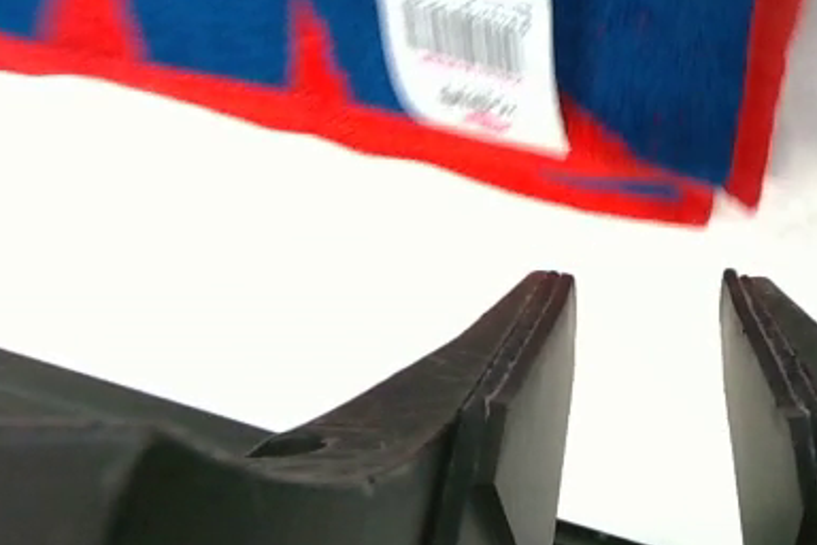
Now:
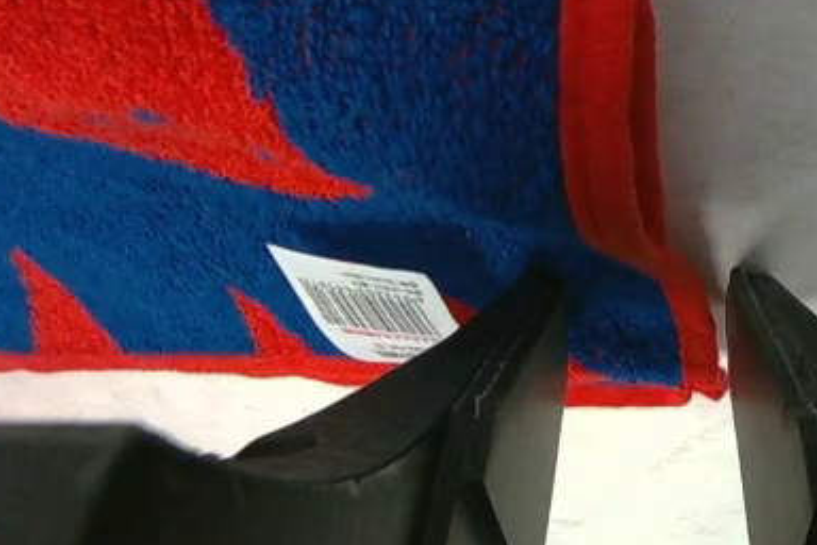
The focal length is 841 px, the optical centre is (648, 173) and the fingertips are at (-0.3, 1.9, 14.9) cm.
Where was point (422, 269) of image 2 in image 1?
out of view
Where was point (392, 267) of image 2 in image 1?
out of view
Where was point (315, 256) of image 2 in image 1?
out of view
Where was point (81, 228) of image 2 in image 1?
out of view
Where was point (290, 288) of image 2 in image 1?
[373, 3]
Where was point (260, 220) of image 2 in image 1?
out of view
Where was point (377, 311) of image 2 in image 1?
[467, 40]
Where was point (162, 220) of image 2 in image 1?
out of view
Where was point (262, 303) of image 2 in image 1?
[325, 24]
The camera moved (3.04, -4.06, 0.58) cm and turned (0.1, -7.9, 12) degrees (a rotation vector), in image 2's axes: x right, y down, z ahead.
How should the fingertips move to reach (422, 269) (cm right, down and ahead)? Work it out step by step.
Match in image 1: out of view, so can't triangulate
Depth ~ 13.3 cm
Right of the camera = (x - centre x) * depth / focal length = (422 - 648) * 13.3 / 841 = -3.6 cm
Down from the camera = (y - centre y) * depth / focal length = (269 - 173) * 13.3 / 841 = 1.5 cm
From the fingertips = (right, down, depth) - fingertips = (-3.6, 1.5, 13.3) - (-0.3, 1.9, 14.9) = (-3.3, -0.4, -1.6) cm
If I closed now, would that point be between the fingertips? maybe
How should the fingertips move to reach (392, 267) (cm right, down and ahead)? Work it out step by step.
Match in image 1: out of view, so can't triangulate
Depth ~ 13.4 cm
Right of the camera = (x - centre x) * depth / focal length = (392 - 648) * 13.4 / 841 = -4.1 cm
Down from the camera = (y - centre y) * depth / focal length = (267 - 173) * 13.4 / 841 = 1.5 cm
From the fingertips = (right, down, depth) - fingertips = (-4.1, 1.5, 13.4) - (-0.3, 1.9, 14.9) = (-3.8, -0.4, -1.5) cm
If I closed now, would that point be between the fingertips? maybe
